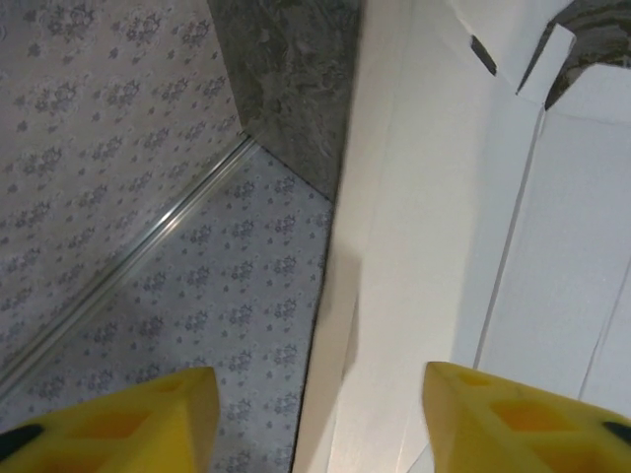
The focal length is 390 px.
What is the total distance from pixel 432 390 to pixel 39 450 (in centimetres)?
7.2

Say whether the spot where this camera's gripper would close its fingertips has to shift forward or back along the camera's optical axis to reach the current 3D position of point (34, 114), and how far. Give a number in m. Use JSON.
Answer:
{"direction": "forward", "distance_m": 0.324}

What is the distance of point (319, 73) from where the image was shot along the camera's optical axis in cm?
46.0

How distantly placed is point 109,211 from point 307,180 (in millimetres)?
365

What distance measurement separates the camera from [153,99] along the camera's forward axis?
0.545 m

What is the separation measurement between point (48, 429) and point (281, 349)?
2.286ft

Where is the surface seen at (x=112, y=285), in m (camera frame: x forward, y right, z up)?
(0.746, -0.397, -0.094)

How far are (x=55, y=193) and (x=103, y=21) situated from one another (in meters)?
0.238

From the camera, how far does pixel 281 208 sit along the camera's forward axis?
2.669 feet

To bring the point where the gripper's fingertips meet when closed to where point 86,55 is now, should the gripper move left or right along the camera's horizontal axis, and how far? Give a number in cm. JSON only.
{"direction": "left", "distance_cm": 25.6}

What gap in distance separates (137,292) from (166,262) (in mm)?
78

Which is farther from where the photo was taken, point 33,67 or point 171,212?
point 171,212

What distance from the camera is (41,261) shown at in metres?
0.580

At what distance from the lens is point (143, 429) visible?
68mm

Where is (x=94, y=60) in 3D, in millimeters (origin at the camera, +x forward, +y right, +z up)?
(432, -252, 200)

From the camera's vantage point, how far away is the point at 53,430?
0.064m

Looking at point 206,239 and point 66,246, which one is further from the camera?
point 206,239

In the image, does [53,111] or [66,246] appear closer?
[53,111]

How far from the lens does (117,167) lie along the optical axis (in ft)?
1.904

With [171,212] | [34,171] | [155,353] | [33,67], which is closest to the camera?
[33,67]

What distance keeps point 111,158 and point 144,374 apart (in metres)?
0.406

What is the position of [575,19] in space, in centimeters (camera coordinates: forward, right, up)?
(23.1, 15.6, 13.2)

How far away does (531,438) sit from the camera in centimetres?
6.0

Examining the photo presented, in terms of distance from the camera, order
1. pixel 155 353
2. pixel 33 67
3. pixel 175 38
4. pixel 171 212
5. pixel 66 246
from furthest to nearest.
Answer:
pixel 171 212, pixel 155 353, pixel 66 246, pixel 175 38, pixel 33 67

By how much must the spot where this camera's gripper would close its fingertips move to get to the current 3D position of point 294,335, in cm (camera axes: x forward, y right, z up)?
(65.1, -4.5, -15.5)

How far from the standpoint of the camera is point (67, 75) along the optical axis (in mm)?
419

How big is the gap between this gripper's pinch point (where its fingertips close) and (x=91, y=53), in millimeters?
480
